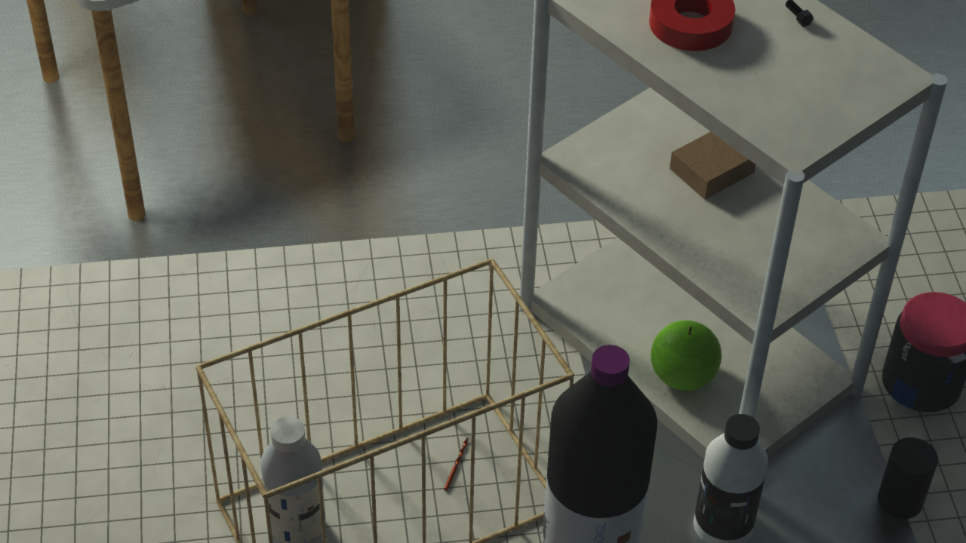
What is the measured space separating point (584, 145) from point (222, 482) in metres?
0.473

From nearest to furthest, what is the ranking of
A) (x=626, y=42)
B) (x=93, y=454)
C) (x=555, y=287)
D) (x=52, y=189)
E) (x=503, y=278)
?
(x=626, y=42) < (x=503, y=278) < (x=93, y=454) < (x=555, y=287) < (x=52, y=189)

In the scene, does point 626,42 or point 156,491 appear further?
point 156,491

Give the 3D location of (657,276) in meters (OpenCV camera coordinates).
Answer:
(0.182, 0.005, 1.909)

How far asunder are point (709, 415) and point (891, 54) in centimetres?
42.1

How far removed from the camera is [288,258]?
194.2 centimetres

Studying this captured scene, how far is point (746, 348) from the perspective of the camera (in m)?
1.844

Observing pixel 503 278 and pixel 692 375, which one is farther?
pixel 692 375

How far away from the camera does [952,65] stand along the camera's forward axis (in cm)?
324.0

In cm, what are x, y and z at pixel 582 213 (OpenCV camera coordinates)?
(16.3, -9.4, 297.5)

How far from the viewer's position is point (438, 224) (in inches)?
116.24

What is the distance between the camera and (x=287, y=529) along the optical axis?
5.454ft

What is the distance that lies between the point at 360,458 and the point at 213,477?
0.236 meters

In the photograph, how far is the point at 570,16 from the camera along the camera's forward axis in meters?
1.580

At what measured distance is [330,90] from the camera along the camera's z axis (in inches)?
124.66

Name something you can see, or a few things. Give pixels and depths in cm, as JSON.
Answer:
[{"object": "bottle", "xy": [287, 467], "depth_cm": 160.5}, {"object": "bolt", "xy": [800, 13], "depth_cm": 156.5}]

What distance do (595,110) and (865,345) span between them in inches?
56.13

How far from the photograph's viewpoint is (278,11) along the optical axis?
3307 millimetres
